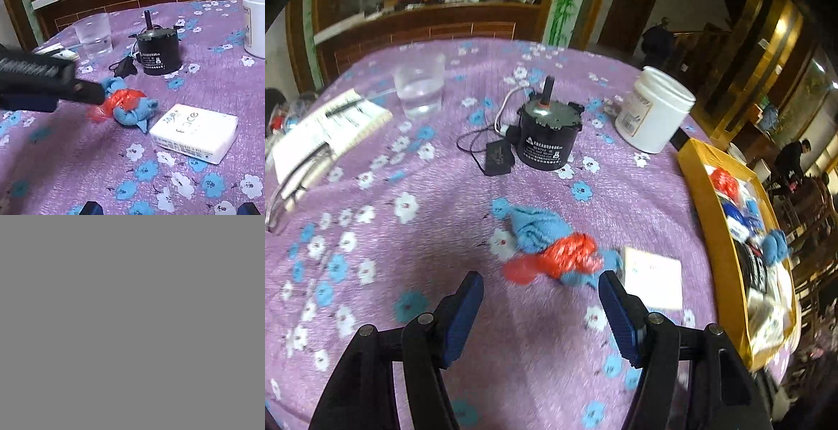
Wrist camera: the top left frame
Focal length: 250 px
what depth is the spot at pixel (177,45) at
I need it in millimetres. roughly 329 mm
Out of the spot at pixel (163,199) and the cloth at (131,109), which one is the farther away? the cloth at (131,109)
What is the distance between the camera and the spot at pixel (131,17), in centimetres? roughly 66.2 cm
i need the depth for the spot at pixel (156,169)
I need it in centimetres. roughly 19.6 cm
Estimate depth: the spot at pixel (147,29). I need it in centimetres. roughly 34.0 cm
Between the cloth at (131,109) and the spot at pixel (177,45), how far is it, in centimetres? roughly 14.2 cm
